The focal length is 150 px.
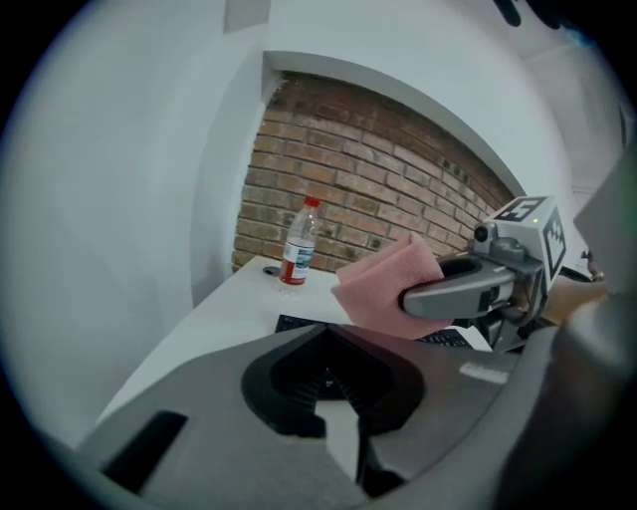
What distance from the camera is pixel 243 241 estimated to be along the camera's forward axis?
1.665 feet

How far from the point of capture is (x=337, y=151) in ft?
1.484

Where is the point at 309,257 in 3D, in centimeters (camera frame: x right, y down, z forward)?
(-3.1, 1.1, 32.5)

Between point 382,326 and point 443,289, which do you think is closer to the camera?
point 443,289

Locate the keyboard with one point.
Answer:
[299, 324]

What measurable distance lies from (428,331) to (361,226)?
43.6cm

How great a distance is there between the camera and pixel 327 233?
52.0 cm

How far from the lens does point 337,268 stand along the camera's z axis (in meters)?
0.555

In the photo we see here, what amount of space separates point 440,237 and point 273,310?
0.689 meters

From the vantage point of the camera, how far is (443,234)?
0.551 metres

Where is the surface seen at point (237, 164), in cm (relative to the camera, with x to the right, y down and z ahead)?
(-27.5, -28.2, 40.4)

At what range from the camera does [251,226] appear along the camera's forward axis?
1.628 feet

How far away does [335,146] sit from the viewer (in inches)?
17.61

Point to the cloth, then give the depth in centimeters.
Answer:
(383, 284), 12.2 centimeters

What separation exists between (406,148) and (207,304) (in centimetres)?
75.4

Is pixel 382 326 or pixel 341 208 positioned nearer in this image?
pixel 382 326

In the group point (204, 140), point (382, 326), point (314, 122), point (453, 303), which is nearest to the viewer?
point (453, 303)

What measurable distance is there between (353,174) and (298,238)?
0.331 metres

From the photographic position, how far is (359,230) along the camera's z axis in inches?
20.66
